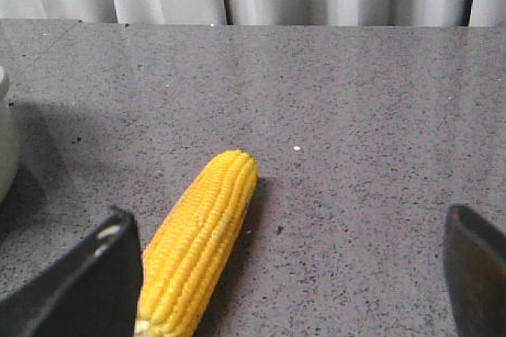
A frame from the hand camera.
- Align with the corn near (x=188, y=253): left or right? Answer in a sentence.
- Relative to my fingers, the corn near (x=188, y=253) is on my left.
- How far forward of the tool tip is the corn near (x=188, y=253), along the tool axis? Answer in a sentence.
- Only counting the approach direction, the corn near (x=188, y=253) is forward of the fingertip plane by 17 centimetres.
